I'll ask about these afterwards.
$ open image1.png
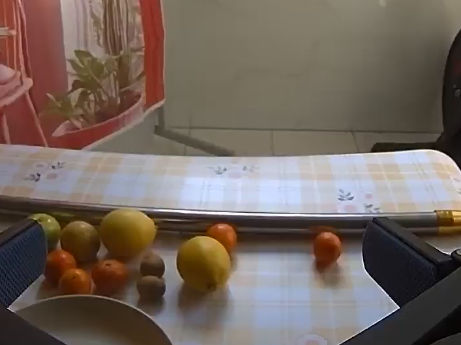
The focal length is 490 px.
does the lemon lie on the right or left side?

left

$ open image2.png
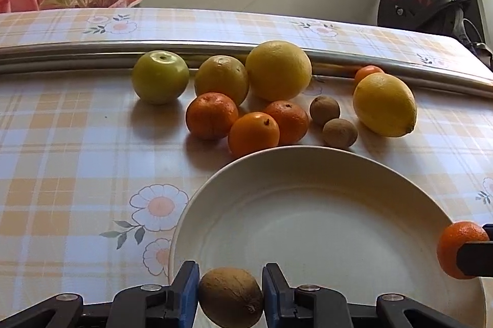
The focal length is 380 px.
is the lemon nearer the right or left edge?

right

